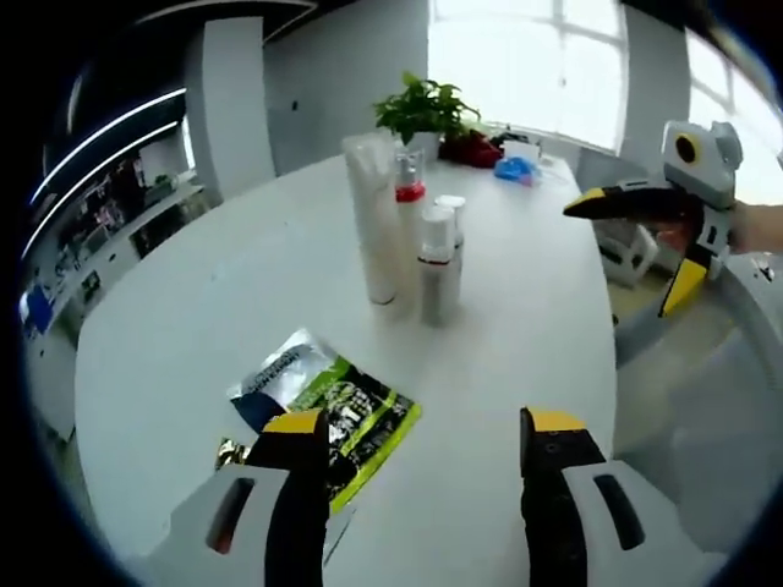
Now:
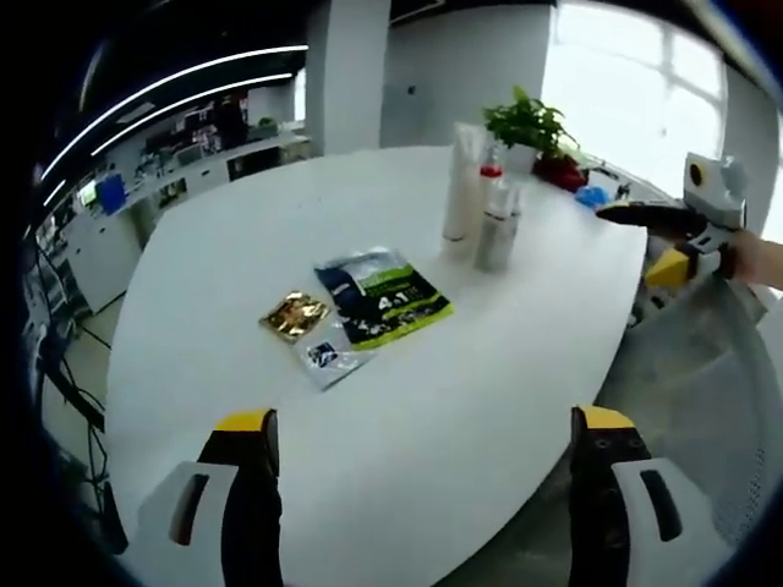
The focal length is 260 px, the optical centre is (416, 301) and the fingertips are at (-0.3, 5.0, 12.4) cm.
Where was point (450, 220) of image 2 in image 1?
[374, 279]
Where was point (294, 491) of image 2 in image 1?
out of view
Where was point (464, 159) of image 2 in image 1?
[370, 187]
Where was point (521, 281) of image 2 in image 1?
[484, 323]
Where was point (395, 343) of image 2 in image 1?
[368, 484]
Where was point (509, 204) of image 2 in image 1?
[450, 239]
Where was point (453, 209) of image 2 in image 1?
[372, 265]
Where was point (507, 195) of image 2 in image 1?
[444, 228]
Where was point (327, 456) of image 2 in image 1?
out of view
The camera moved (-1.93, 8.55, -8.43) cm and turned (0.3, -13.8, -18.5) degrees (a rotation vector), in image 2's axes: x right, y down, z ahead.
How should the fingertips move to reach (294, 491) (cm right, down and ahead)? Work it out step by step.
Match in image 1: out of view, so can't triangulate
Depth ≈ 13.3 cm
Right of the camera ≈ -8.8 cm
Down from the camera ≈ 13.6 cm
From the fingertips = (right, down, depth) - fingertips = (-8.8, 13.6, 13.3) - (-0.3, 5.0, 12.4) = (-8.5, 8.6, 0.9) cm
If I closed now, would that point be between the fingertips? no
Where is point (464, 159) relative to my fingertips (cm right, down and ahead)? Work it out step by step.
Match in image 1: (370, 187)
Lens distortion: too large to triangulate
Depth ≈ 26.7 cm
Right of the camera ≈ 5.5 cm
Down from the camera ≈ -16.6 cm
From the fingertips = (right, down, depth) - fingertips = (5.5, -16.6, 26.7) - (-0.3, 5.0, 12.4) = (5.8, -21.6, 14.3) cm
If I closed now, would that point be between the fingertips? no
